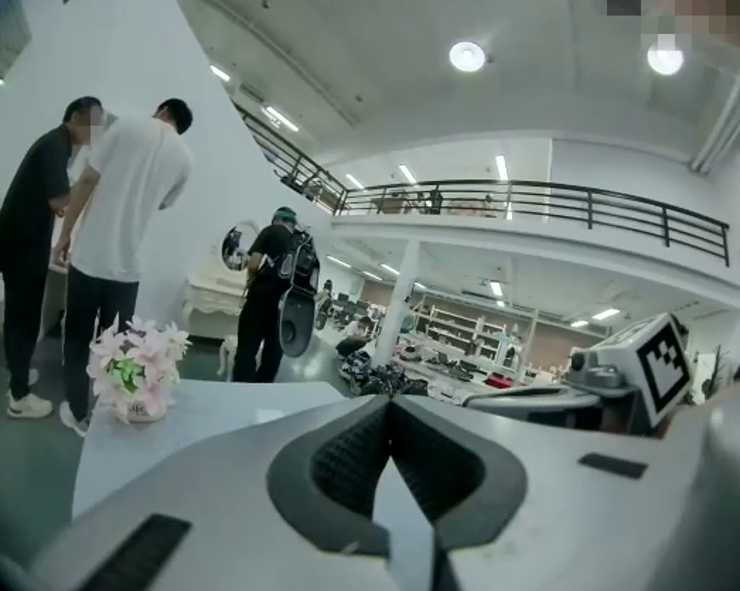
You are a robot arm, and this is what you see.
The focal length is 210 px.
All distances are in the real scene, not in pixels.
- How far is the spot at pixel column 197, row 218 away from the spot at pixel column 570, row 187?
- Around 4.988 metres.
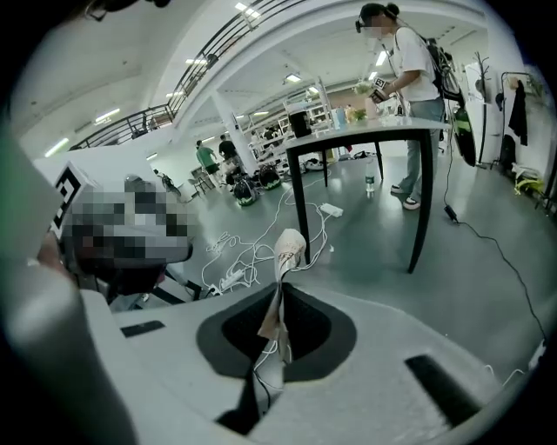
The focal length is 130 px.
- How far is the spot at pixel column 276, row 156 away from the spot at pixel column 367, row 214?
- Around 2.588 metres.
